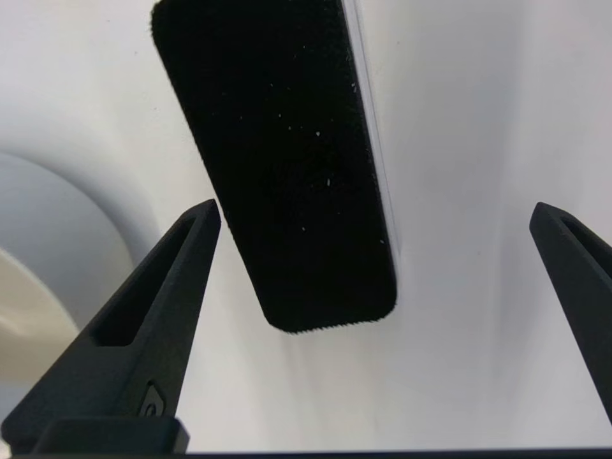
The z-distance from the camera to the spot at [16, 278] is 21.3 centimeters.
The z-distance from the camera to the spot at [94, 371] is 7.2 centimeters.
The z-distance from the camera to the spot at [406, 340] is 23.5 centimeters.
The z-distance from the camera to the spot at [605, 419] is 25.4 centimeters.
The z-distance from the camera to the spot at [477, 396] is 25.3 centimeters.
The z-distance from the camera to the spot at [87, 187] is 20.1 centimeters.
